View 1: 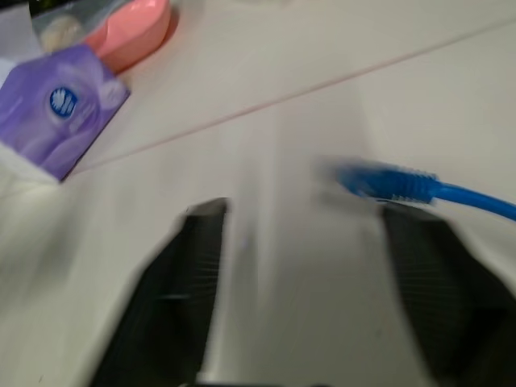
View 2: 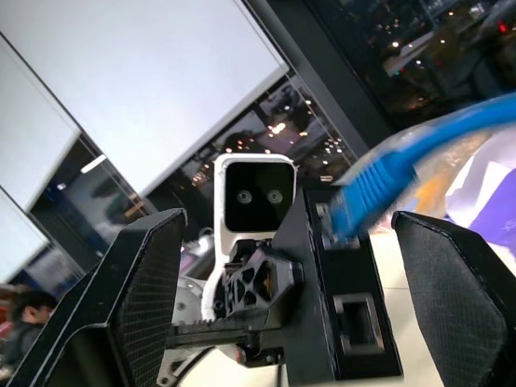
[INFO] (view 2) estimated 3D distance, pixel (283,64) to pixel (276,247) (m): 1.099
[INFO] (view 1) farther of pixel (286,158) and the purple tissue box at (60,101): purple tissue box at (60,101)
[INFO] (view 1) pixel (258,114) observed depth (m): 0.208
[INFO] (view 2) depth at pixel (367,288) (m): 0.101
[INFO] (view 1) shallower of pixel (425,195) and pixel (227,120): pixel (425,195)
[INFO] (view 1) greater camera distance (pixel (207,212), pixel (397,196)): pixel (397,196)
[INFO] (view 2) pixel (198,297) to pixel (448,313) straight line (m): 0.201
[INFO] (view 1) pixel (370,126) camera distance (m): 0.164
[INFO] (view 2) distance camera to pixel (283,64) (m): 1.150
